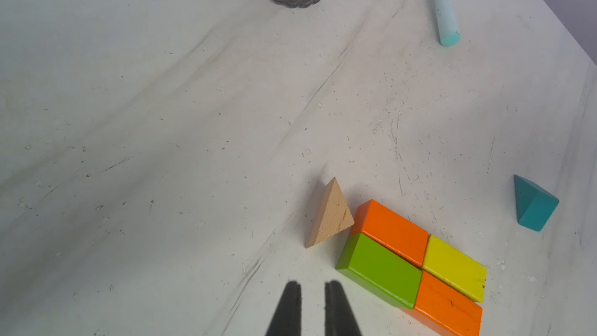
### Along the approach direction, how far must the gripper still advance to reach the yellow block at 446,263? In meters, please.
0.112 m

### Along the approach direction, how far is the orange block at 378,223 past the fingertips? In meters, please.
0.125 m

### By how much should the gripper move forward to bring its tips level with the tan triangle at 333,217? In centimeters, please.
12.0 cm

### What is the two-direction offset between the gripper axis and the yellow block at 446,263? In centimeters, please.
Right 11.3 cm, then down 11.7 cm

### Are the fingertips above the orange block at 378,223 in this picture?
No

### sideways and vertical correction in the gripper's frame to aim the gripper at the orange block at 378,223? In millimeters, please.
Right 53 mm, then down 85 mm

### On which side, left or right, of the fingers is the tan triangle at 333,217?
Right

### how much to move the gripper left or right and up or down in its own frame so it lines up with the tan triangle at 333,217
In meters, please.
Right 0.014 m, then down 0.076 m

